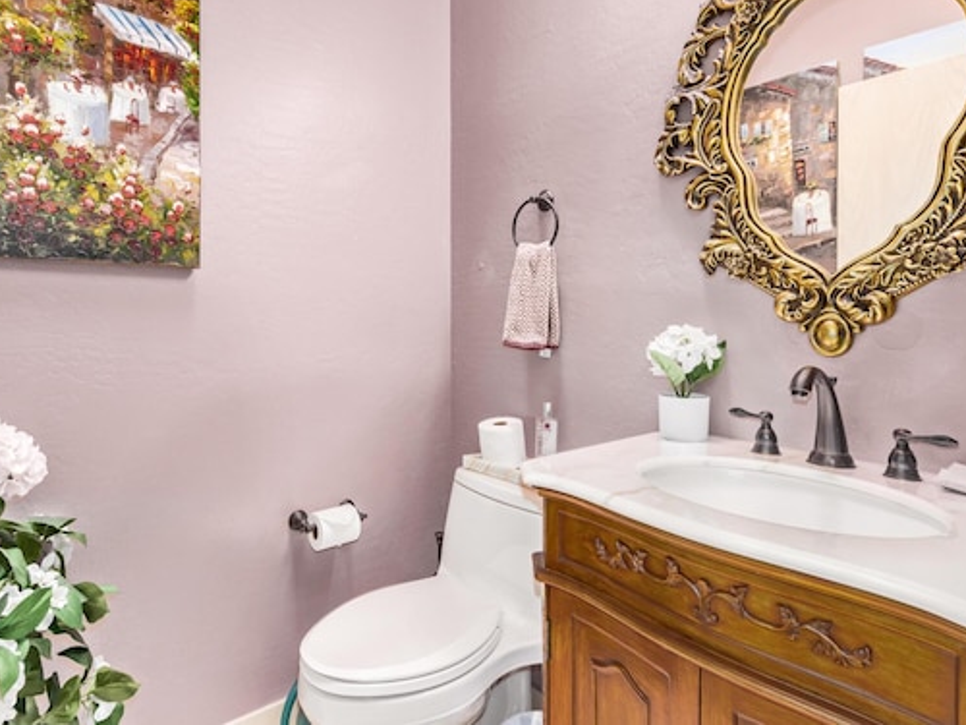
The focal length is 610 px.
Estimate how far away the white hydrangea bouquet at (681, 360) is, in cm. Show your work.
Opposite edges: (673, 393), (725, 341)
Real size ≈ 17.3 cm
Size in pixels = sqrt((725 - 673)^2 + (393 - 341)^2) = 74 px
Distance from the camera = focal length * real size / size in pixels = 610 * 17.3 / 74 = 142.6 cm
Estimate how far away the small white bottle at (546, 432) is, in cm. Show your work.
Opposite edges: (546, 401), (546, 456)
Real size ≈ 16.0 cm
Size in pixels = 456 - 401 = 55 px
Distance from the camera = focal length * real size / size in pixels = 610 * 16.0 / 55 = 177.5 cm
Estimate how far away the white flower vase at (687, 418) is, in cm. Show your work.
Opposite edges: (658, 418), (710, 418)
Real size ≈ 12.0 cm
Size in pixels = 710 - 658 = 52 px
Distance from the camera = focal length * real size / size in pixels = 610 * 12.0 / 52 = 140.8 cm
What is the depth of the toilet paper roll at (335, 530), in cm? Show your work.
Opposite edges: (308, 534), (363, 519)
Real size ≈ 16.7 cm
Size in pixels = sqrt((363 - 308)^2 + (534 - 519)^2) = 57 px
Distance from the camera = focal length * real size / size in pixels = 610 * 16.7 / 57 = 178.7 cm
